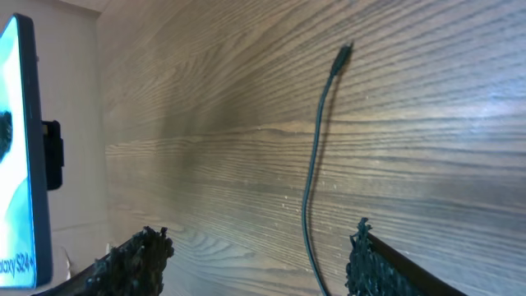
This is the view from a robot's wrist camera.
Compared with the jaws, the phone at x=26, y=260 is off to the left.
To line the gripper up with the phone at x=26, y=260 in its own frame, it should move 0.120 m to the left and 0.038 m down.
